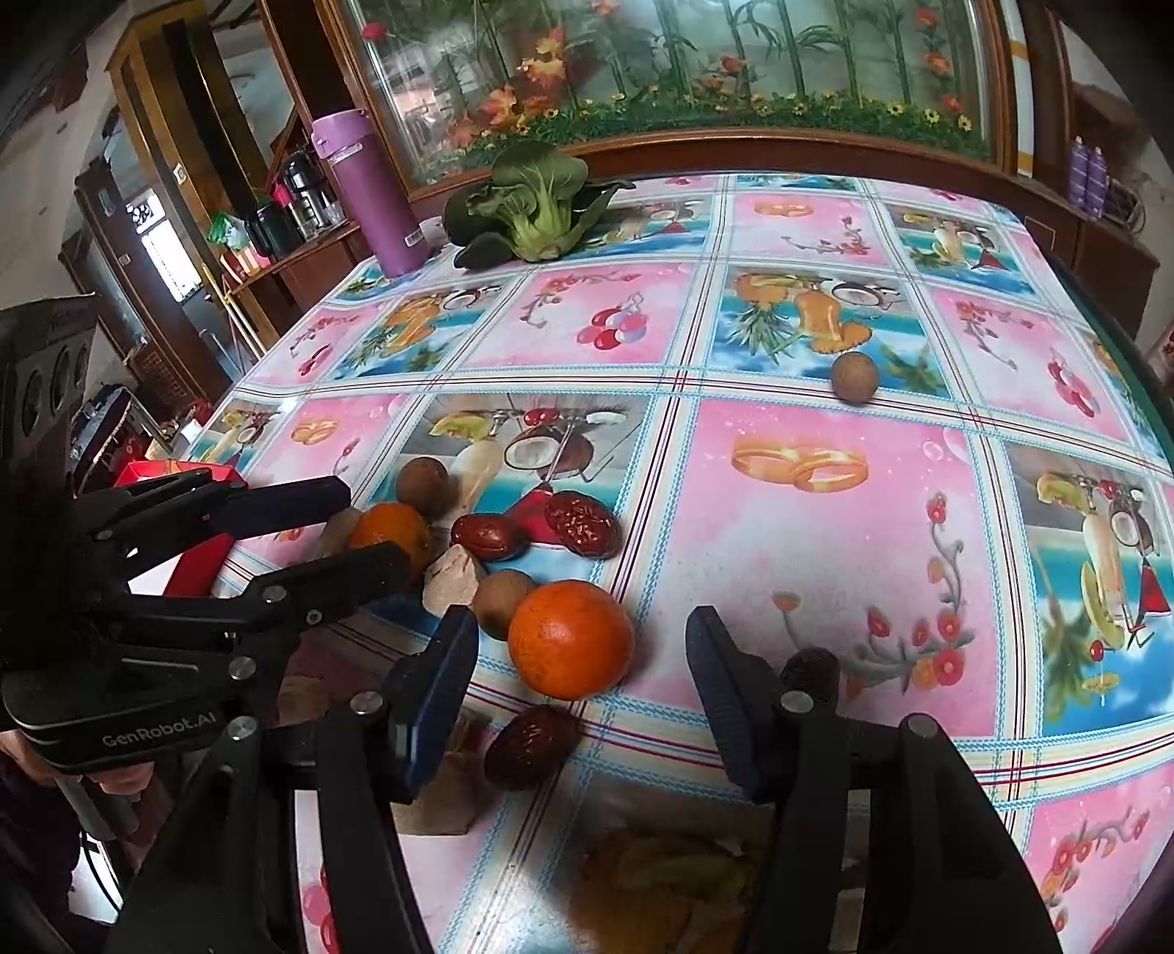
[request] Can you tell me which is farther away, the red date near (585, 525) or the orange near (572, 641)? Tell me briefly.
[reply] That's the red date.
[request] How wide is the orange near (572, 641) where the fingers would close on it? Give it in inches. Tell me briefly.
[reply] About 1.3 inches across.
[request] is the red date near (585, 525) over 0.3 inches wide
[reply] Yes.
